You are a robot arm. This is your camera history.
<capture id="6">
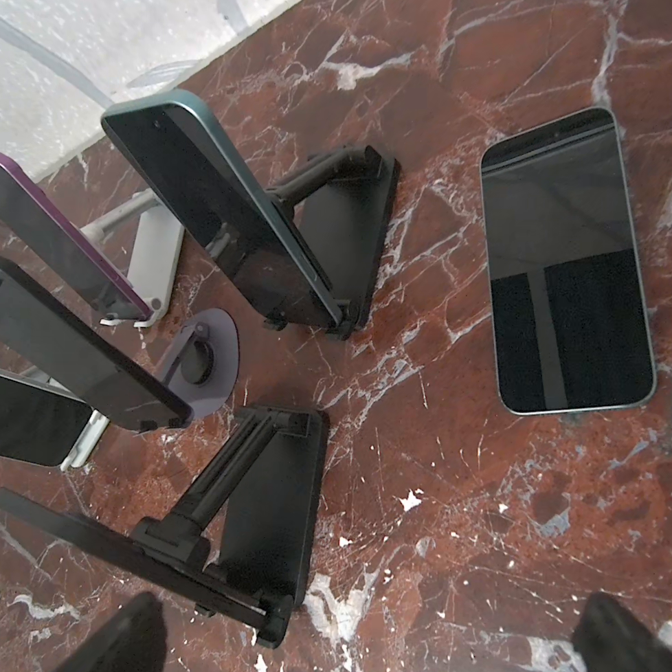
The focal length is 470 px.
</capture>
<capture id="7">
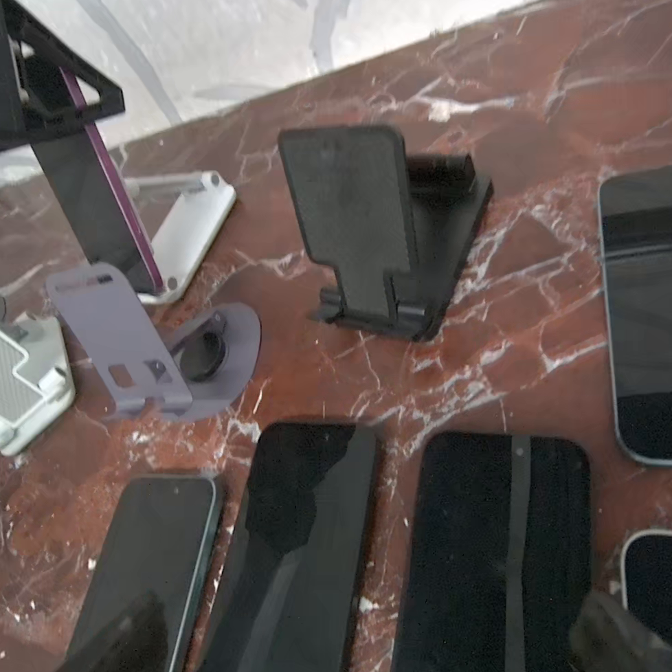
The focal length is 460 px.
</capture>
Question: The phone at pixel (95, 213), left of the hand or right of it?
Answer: That's left.

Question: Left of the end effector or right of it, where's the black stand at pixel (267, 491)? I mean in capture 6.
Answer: Left!

